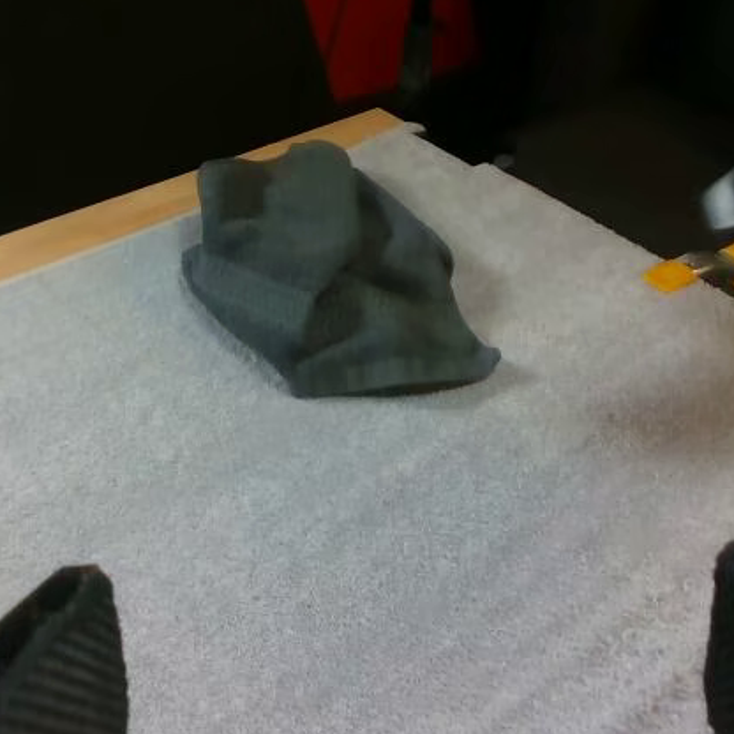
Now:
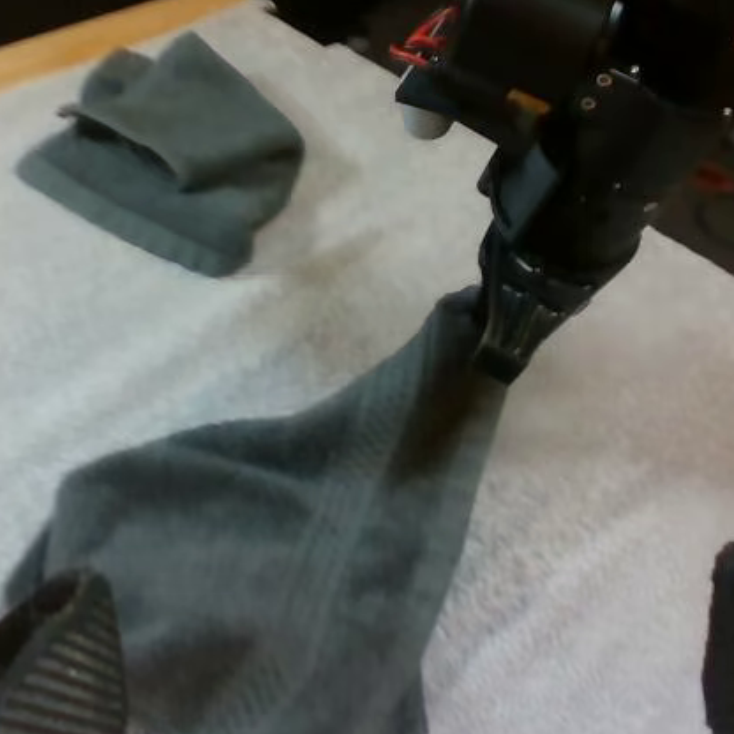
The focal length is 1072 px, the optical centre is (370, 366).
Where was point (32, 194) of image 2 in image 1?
[202, 309]
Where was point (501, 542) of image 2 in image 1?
[657, 652]
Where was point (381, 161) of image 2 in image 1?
[529, 273]
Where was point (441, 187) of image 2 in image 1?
[589, 298]
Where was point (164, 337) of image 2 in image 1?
[324, 442]
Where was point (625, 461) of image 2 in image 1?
out of view
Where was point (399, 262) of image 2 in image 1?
[548, 370]
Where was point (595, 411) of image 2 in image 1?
out of view
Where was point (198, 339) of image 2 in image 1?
[355, 444]
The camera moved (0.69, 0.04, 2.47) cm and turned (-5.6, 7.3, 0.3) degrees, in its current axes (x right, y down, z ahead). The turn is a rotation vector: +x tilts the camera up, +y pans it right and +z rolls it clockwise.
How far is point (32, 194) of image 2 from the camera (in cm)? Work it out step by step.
In image 1: (202, 309)
Lens distortion: small
Corrected for the turn = (202, 309) rotated by (5.6, -7.3, -0.3) degrees = (55, 201)
Disparity in x = 55 − 32 = 23 px
Pixels from centre = 55 − 370 = -315 px
Depth = (focal length × move right − pixels from centre × move ahead) / disparity = (1072 × 0.69 − (-315) × 2.47) / 23 = (739.68 − (-778.05)) / 23 = 1517.73 / 23 = 66.0 cm
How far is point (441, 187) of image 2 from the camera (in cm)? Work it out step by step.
In image 1: (589, 298)
Lens distortion: small
Corrected for the turn = (589, 298) rotated by (5.6, -7.3, -0.3) degrees = (450, 193)
Disparity in x = 450 − 441 = 9 px, too small to triangulate
Depth ≈ 72.5 cm
